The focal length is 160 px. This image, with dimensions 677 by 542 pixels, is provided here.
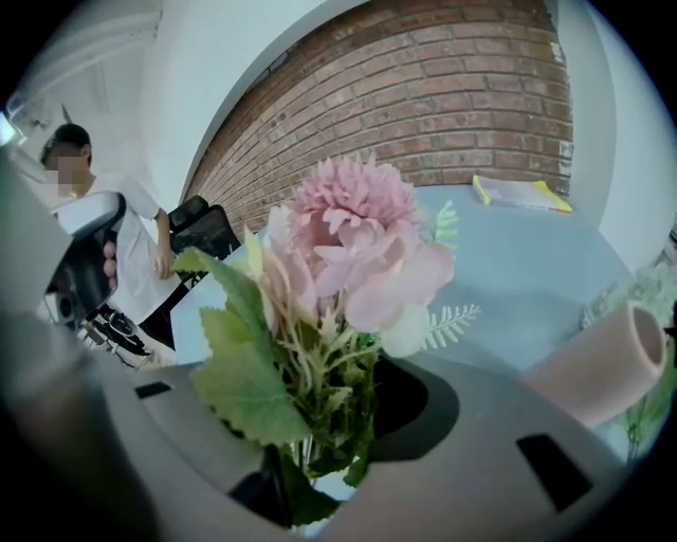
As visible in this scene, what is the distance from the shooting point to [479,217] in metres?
0.27

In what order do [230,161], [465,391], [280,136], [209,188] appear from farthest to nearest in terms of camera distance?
1. [209,188]
2. [230,161]
3. [280,136]
4. [465,391]

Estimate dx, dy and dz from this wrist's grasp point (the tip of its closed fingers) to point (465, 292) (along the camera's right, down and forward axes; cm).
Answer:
(17.6, -1.7, 6.8)

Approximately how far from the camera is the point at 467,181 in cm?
41.2

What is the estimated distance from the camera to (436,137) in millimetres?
375

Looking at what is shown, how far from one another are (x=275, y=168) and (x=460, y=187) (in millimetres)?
869

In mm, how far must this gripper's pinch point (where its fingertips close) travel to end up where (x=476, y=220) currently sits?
374

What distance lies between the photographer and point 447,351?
5.32 inches

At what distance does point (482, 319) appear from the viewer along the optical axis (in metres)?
0.14

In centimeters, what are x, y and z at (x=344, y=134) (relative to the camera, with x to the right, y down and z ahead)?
(2.7, -49.7, 51.0)

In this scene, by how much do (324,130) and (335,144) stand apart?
0.08 meters

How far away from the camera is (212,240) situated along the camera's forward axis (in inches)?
42.29

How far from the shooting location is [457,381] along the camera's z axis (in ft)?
0.37

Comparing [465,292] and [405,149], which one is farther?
[405,149]

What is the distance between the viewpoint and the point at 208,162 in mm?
1006

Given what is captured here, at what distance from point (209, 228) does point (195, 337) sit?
3.689 feet

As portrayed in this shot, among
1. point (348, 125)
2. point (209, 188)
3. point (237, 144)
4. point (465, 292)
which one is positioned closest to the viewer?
point (465, 292)

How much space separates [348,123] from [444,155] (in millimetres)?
356

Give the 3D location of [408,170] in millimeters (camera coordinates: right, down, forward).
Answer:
(257, -338, 496)

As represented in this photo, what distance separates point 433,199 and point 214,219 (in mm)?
1430

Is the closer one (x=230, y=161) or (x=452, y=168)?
(x=452, y=168)

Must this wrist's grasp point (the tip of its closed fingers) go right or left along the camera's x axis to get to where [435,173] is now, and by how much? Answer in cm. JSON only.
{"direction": "right", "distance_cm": 34.4}

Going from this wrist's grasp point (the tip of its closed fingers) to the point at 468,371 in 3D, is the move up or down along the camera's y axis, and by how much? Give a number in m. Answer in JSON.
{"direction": "down", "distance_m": 0.051}

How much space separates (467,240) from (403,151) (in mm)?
413

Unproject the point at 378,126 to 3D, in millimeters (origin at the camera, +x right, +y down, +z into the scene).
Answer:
(141, -478, 438)

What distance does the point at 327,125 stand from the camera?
50.8 cm

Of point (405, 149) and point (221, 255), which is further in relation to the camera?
point (221, 255)
